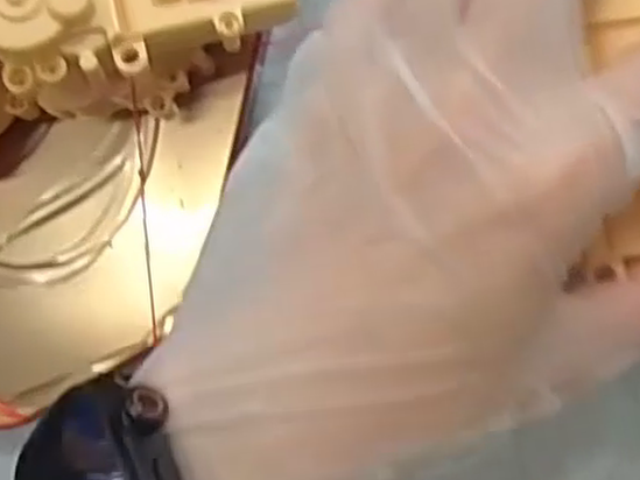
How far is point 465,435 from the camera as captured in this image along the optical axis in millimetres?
176

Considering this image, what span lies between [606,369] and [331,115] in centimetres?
8.3

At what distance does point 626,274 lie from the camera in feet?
0.643

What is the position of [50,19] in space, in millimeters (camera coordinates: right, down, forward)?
(-71, -59, 219)

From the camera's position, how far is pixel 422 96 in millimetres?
163

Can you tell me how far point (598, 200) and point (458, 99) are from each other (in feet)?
0.106

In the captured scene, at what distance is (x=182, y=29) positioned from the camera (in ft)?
0.749

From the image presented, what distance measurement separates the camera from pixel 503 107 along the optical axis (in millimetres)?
156

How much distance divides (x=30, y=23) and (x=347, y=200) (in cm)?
10.8

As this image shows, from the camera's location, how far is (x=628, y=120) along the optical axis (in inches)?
6.05

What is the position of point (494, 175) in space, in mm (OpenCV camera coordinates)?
(33, -12, 153)

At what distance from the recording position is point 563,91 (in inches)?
6.13

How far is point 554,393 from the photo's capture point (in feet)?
0.596

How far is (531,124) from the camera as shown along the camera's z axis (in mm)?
155

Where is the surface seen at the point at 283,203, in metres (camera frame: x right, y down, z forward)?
(-0.008, -0.008, 0.177)
